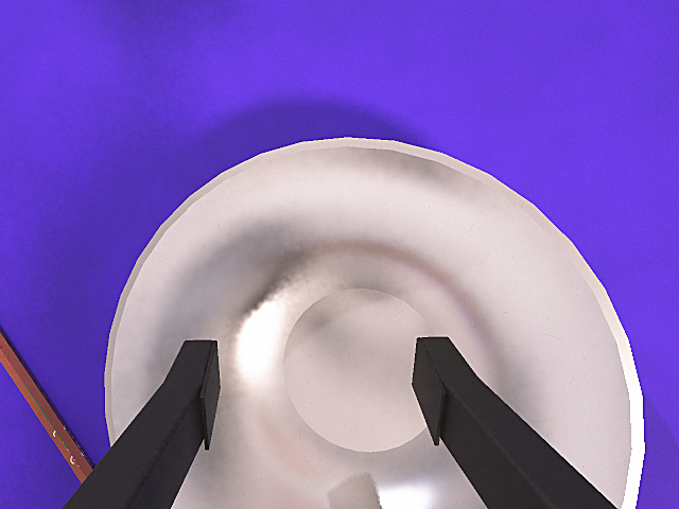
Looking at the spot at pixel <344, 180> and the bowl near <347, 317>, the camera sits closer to the spot at pixel <344, 180>.
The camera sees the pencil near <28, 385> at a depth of 9.9 in.
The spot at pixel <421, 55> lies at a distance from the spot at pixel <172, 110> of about 4.8 in.
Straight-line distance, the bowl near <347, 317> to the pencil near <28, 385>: 7.0 in.
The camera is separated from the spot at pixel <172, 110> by 9.6 in.
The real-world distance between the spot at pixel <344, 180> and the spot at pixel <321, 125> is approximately 2.1 in.
